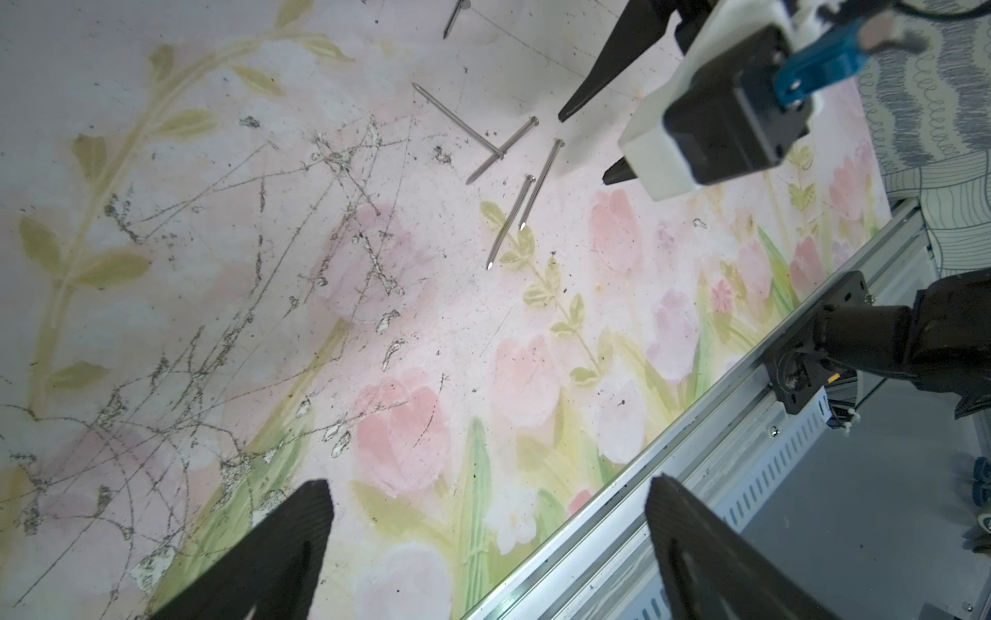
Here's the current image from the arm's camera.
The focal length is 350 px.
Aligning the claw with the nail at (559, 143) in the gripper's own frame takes 5.5 centimeters to the right and 6.9 centimeters up.
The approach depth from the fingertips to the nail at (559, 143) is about 22.8 centimeters.
